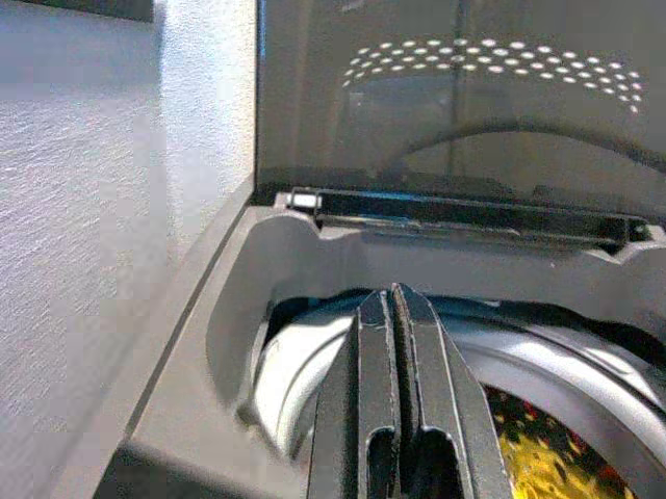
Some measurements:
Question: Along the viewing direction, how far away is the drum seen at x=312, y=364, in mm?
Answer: 420

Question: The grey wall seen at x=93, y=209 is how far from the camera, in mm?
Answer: 391

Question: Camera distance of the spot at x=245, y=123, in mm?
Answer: 547

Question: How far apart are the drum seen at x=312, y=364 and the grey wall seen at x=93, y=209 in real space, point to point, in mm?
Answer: 257

